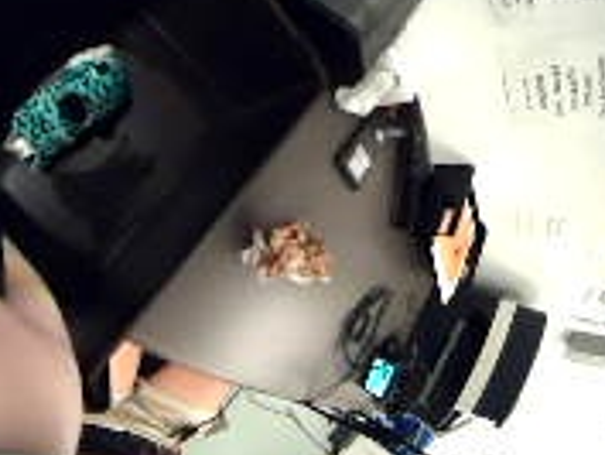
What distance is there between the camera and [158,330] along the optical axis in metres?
0.331

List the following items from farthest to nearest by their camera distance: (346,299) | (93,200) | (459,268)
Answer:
(459,268), (346,299), (93,200)

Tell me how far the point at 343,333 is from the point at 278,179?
1.349 feet

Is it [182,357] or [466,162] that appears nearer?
[182,357]

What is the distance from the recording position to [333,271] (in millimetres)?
551

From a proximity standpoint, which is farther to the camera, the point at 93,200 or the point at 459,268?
the point at 459,268

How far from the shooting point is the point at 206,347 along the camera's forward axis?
384mm

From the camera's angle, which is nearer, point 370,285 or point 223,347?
point 223,347

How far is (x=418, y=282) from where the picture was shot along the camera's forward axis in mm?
825

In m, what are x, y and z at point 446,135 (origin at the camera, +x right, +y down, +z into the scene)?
(0.395, -0.234, 0.620)

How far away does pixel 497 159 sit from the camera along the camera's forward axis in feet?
1.897

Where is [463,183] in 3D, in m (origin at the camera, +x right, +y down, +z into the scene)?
(0.444, -0.106, 0.642)

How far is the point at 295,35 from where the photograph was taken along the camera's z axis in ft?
0.520

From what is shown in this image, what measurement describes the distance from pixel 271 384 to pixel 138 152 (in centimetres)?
49.3

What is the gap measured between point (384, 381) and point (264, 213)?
0.610 m

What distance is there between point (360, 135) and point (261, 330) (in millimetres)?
414

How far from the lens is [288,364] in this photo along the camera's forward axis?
51.2 cm

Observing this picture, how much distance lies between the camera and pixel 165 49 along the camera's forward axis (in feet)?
0.767

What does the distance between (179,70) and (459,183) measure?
71.3 centimetres

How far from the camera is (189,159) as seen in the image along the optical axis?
0.948 ft

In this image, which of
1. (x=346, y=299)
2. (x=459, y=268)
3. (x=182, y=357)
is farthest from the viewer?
(x=459, y=268)

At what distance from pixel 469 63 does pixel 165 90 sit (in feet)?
1.853

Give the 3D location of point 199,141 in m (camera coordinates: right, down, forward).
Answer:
(-0.127, -0.104, 0.291)
